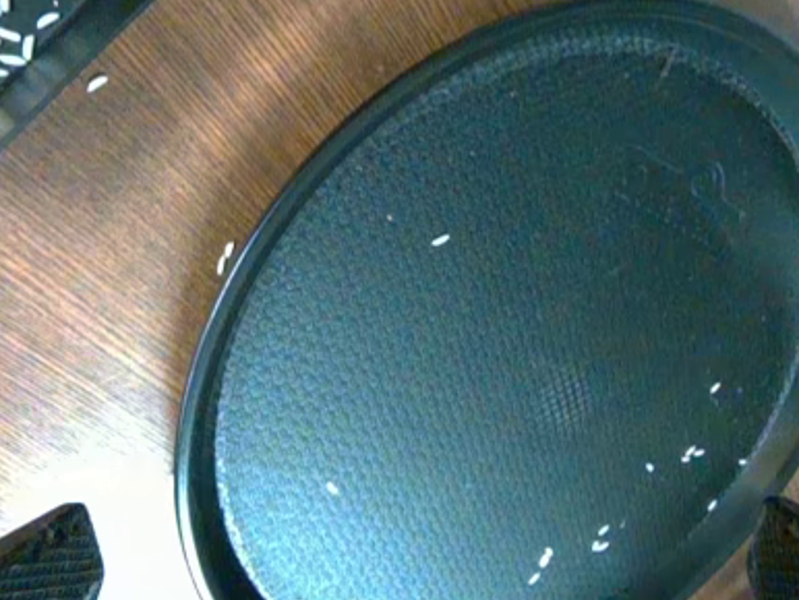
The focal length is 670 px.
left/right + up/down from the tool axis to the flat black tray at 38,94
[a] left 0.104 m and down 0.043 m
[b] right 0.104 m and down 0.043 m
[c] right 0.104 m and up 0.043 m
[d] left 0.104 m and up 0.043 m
[d] left 0.104 m and up 0.043 m

